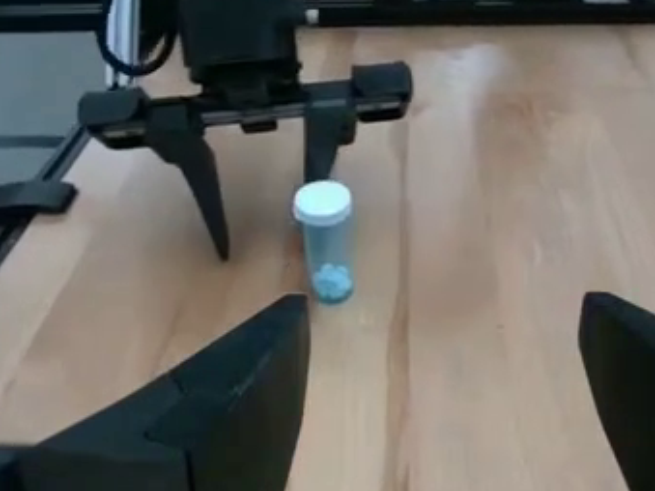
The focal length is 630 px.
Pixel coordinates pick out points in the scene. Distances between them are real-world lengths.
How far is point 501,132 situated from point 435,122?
4.8cm

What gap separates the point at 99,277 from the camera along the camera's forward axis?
359 millimetres

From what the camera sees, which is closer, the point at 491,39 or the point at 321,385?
the point at 321,385

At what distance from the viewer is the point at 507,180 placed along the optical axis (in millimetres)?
391

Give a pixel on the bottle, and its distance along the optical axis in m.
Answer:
(325,238), 0.298 m

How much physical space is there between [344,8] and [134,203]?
0.29 metres

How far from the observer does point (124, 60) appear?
0.53 m

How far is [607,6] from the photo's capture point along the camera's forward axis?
0.54 meters

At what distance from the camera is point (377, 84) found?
0.35 metres

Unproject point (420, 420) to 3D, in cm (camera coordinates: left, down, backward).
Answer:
(-4.1, 7.6, -27.3)

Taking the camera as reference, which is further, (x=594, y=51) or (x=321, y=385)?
(x=594, y=51)

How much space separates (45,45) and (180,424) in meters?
3.03

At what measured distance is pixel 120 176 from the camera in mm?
430

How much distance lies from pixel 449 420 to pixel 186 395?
0.723 feet

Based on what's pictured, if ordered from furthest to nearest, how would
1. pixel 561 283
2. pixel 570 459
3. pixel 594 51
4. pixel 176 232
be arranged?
pixel 594 51 > pixel 176 232 > pixel 561 283 > pixel 570 459

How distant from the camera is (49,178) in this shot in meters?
0.44

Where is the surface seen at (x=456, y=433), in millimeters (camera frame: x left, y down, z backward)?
(-56, 80, -266)

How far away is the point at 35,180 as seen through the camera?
0.42m
